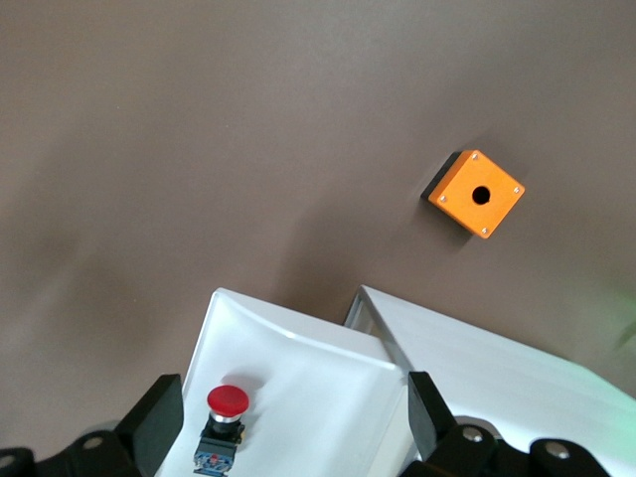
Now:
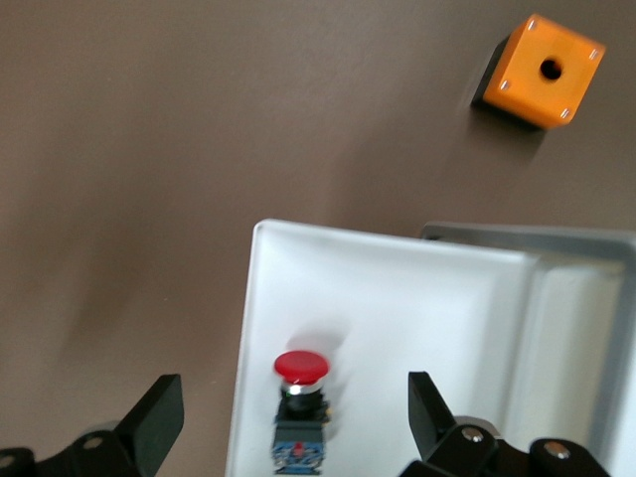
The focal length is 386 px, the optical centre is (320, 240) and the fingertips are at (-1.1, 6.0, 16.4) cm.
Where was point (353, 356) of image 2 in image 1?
[269, 396]
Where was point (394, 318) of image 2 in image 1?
[305, 376]
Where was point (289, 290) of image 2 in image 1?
[231, 341]
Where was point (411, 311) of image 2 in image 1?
[319, 374]
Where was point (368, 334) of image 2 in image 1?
[283, 383]
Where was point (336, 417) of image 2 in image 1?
[248, 437]
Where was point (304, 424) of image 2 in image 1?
[221, 443]
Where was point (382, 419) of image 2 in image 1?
[281, 444]
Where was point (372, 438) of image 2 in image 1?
[271, 456]
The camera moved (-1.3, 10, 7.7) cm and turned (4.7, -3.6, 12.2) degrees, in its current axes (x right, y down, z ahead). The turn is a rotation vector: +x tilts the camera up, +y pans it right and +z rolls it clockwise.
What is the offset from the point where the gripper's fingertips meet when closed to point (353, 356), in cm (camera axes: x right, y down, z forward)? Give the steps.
Same point in image 1: (269, 396)
Lens distortion: small
Corrected for the turn = (269, 396) rotated by (-4.7, 3.6, -12.2) degrees = (330, 438)
Shift in y = 438 - 356 = 82 px
Pixels from centre = 438 - 240 = 198 px
Depth = (focal length · move down - pixels from centre · move ahead) / shift = (386 · 10 - 198 · 7.7) / 82 = (3860 - 1524.6) / 82 = 2335.4 / 82 = 28.5 cm
Right of the camera = (x - centre x) · depth / focal length = (353 - 320) · 28.5 / 386 = 2.4 cm
Down from the camera = (y - centre y) · depth / focal length = (356 - 240) · 28.5 / 386 = 8.6 cm
From the fingertips = (right, down, depth) - fingertips = (2.4, 8.6, 28.5) - (-1.1, 6.0, 16.4) = (3.5, 2.6, 12.1) cm
Between the fingers? no
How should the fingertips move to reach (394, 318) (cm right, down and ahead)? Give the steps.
Same point in image 1: (305, 376)
Lens distortion: small
Corrected for the turn = (305, 376) rotated by (-4.7, 3.6, -12.2) degrees = (363, 410)
Shift in y = 410 - 318 = 92 px
Pixels from centre = 410 - 240 = 170 px
Depth = (focal length · move down - pixels from centre · move ahead) / shift = (386 · 10 - 170 · 7.7) / 92 = (3860 - 1309) / 92 = 2551 / 92 = 27.7 cm
Right of the camera = (x - centre x) · depth / focal length = (394 - 320) · 27.7 / 386 = 5.3 cm
Down from the camera = (y - centre y) · depth / focal length = (318 - 240) · 27.7 / 386 = 5.6 cm
From the fingertips = (right, down, depth) - fingertips = (5.3, 5.6, 27.7) - (-1.1, 6.0, 16.4) = (6.4, -0.4, 11.3) cm
Between the fingers? no
